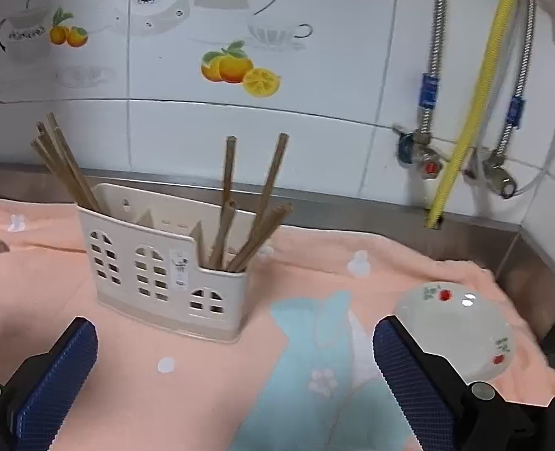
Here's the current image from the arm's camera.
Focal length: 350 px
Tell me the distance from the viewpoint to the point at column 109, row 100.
About 40.9 centimetres from the camera.
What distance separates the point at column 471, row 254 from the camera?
Roughly 50.6 centimetres.
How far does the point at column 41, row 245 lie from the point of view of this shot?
Maybe 44.6 centimetres.
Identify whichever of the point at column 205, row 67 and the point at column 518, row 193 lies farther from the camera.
The point at column 518, row 193.
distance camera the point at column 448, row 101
About 40.7 centimetres from the camera.
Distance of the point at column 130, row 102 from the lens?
I'd say 41.2 centimetres.
